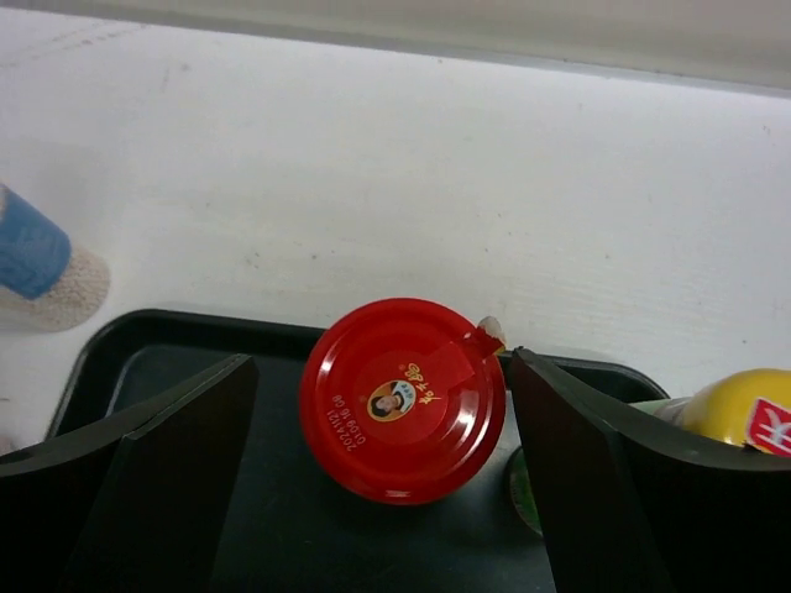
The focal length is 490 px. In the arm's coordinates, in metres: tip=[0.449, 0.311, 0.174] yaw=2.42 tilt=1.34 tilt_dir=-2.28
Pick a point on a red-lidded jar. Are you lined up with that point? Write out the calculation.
Red-lidded jar: pixel (402, 398)
Going straight down, the gripper lands at: (383, 371)
Gap right in the picture ≈ 0.006 m
Gap up in the picture ≈ -0.008 m
Picture right, in the arm's axes = (cos(yaw), sin(yaw)) = (cos(2.42), sin(2.42)) = (-0.751, 0.661)
Picture up, in the arm's axes = (-sin(yaw), cos(yaw)) = (-0.661, -0.751)
Move = gap right * picture right + gap up * picture up = 0.006 * (-0.751, 0.661) + (-0.008) * (-0.661, -0.751) = (0.001, 0.010) m
Target = tip + move = (0.449, 0.311) + (0.001, 0.010) = (0.450, 0.321) m
Length of the move = sqrt(0.001^2 + 0.010^2) = 0.010 m
Lined up (within 0.02 m)? 0.010 < 0.02, so yes
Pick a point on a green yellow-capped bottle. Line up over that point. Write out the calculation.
Green yellow-capped bottle: pixel (742, 414)
Going straight down, the gripper lands at: (383, 371)
Gap right in the picture ≈ 0.075 m
Gap up in the picture ≈ -0.027 m
Picture right, in the arm's axes = (cos(yaw), sin(yaw)) = (cos(2.42), sin(2.42)) = (-0.751, 0.661)
Picture up, in the arm's axes = (-sin(yaw), cos(yaw)) = (-0.661, -0.751)
Move = gap right * picture right + gap up * picture up = 0.075 * (-0.751, 0.661) + (-0.027) * (-0.661, -0.751) = (-0.038, 0.070) m
Target = tip + move = (0.449, 0.311) + (-0.038, 0.070) = (0.411, 0.381) m
Length of the move = sqrt((-0.038)^2 + 0.070^2) = 0.080 m
Lined up before the move (within 0.02 m)? 0.080 >= 0.02, so no
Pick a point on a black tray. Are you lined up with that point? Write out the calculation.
Black tray: pixel (148, 371)
Going straight down, the gripper lands at: (383, 371)
Gap right in the picture ≈ -0.159 m
Gap up in the picture ≈ 0.048 m
Picture right, in the arm's axes = (cos(yaw), sin(yaw)) = (cos(2.42), sin(2.42)) = (-0.751, 0.661)
Picture up, in the arm's axes = (-sin(yaw), cos(yaw)) = (-0.661, -0.751)
Move = gap right * picture right + gap up * picture up = -0.159 * (-0.751, 0.661) + 0.048 * (-0.661, -0.751) = (0.088, -0.141) m
Target = tip + move = (0.449, 0.311) + (0.088, -0.141) = (0.537, 0.170) m
Length of the move = sqrt(0.088^2 + (-0.141)^2) = 0.166 m
Lined up (within 0.02 m)? 0.166 >= 0.02, so no
